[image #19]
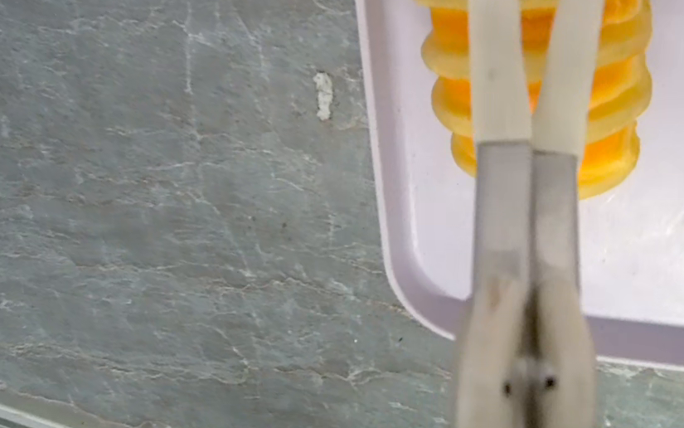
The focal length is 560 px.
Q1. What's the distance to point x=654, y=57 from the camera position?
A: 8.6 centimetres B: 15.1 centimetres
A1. B

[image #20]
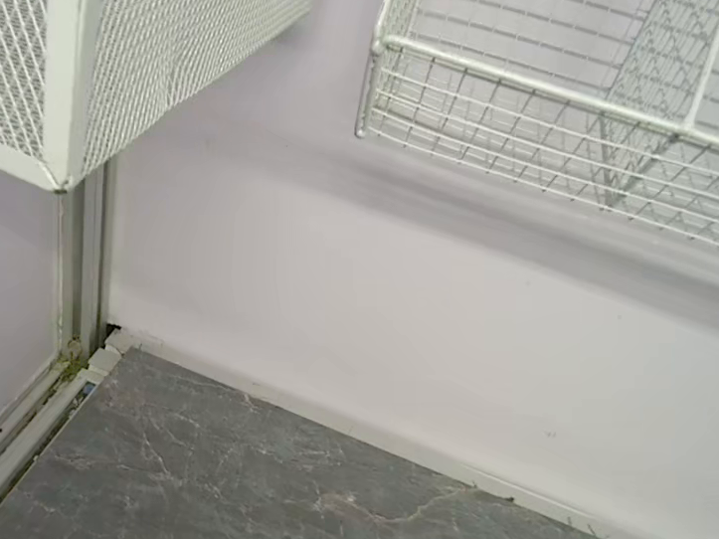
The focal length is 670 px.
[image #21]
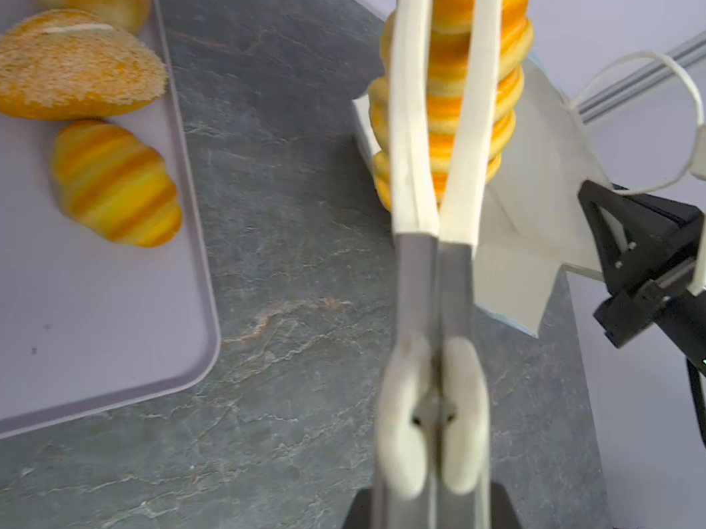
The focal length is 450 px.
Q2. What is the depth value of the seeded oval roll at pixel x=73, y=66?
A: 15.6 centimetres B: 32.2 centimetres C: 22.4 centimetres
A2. B

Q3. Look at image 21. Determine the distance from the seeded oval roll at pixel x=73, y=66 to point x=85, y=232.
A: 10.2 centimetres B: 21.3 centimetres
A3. A

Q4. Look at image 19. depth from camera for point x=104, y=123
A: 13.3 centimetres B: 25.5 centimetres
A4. B

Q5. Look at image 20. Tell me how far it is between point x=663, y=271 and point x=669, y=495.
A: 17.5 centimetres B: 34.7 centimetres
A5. A

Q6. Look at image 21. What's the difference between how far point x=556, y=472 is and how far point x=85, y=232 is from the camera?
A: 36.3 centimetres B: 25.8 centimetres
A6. B

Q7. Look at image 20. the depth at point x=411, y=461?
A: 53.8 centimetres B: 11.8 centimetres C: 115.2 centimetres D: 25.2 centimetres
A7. A

